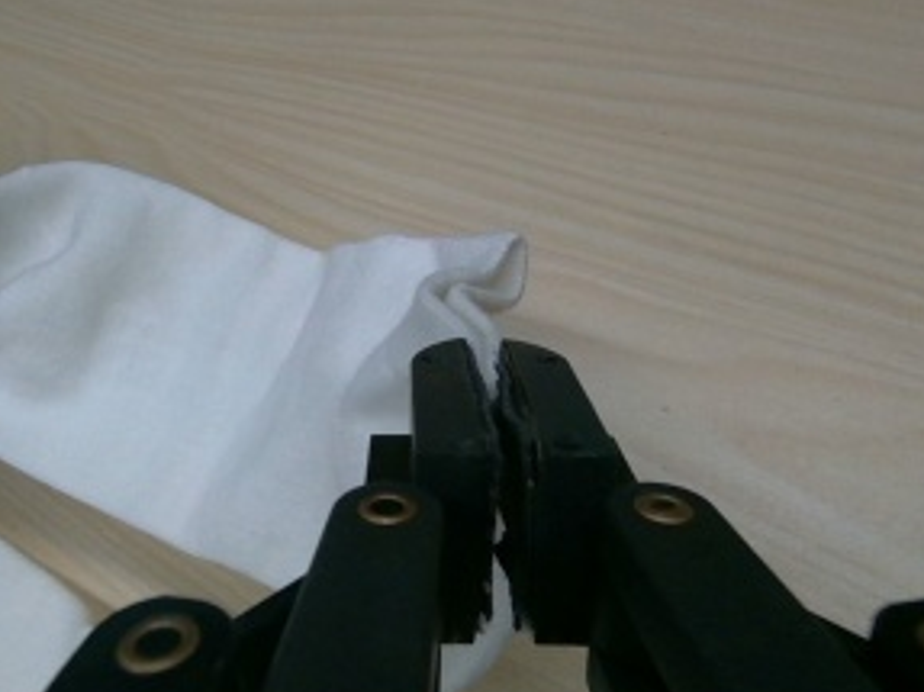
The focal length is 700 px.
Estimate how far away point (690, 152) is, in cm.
21.5
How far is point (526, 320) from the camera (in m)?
0.193
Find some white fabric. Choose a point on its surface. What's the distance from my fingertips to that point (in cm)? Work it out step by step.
Where the fingertips would meet: at (475, 394), depth ≈ 11.2 cm
White fabric: at (162, 355), depth ≈ 17.8 cm
Ahead = object depth − fingertip depth = 17.8 − 11.2 = 6.6 cm
Right of the fingertips ≈ -7.4 cm
Down from the fingertips ≈ -0.6 cm
Straight-line distance = √(ahead² + right² + down²) = √(6.6² + (-7.4)² + (-0.6)²) = 9.9 cm
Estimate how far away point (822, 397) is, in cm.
16.6
